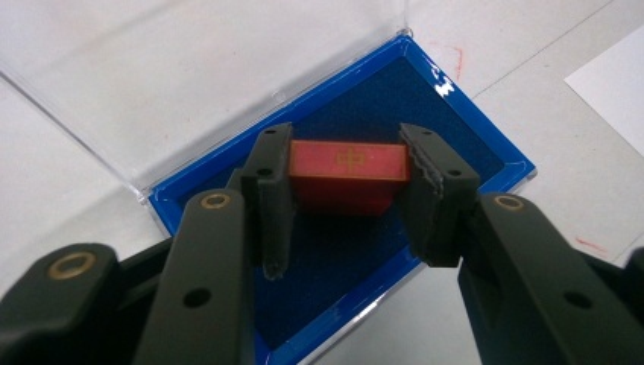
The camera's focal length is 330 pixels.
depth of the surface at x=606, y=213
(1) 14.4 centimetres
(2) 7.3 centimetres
1
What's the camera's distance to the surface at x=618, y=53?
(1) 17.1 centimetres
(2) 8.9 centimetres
1
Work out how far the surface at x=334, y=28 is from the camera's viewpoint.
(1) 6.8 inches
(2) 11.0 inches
1
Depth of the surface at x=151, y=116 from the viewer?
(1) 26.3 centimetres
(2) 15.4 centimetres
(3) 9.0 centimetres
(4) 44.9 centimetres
2
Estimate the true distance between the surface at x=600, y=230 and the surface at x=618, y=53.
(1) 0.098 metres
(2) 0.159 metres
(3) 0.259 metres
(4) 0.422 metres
1
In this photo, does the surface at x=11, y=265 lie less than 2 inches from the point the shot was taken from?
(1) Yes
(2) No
2
